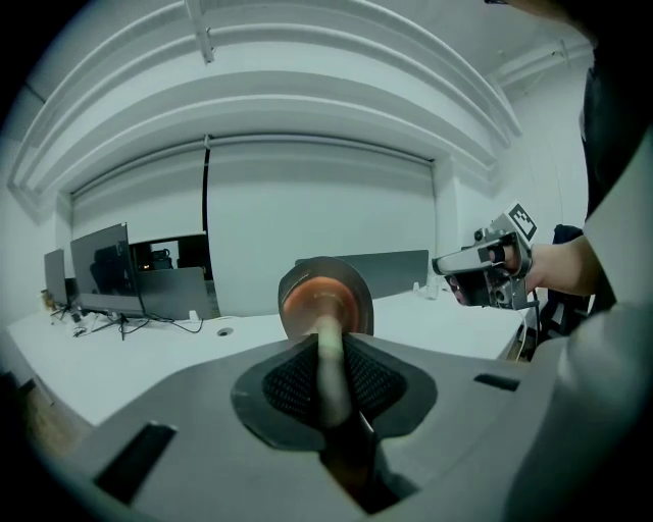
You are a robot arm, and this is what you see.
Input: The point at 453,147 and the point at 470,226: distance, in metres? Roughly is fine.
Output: roughly 0.73 m
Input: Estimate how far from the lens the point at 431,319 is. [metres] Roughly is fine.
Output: Its depth is about 0.55 m.
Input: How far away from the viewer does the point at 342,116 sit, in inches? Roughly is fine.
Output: Maybe 27 in.
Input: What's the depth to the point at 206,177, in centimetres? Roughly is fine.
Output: About 74 cm from the camera.
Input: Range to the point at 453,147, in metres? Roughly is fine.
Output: 0.95 m.
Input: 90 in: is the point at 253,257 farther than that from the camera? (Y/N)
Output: N
